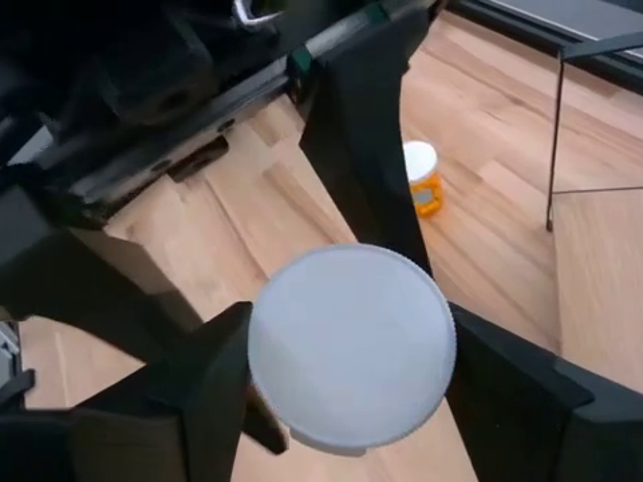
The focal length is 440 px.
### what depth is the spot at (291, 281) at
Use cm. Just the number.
10.0

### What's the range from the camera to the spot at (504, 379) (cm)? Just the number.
7.5

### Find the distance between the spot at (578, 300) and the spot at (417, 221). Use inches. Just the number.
9.6

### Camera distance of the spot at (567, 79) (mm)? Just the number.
451

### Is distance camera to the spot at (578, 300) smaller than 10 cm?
No

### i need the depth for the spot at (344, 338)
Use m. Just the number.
0.092

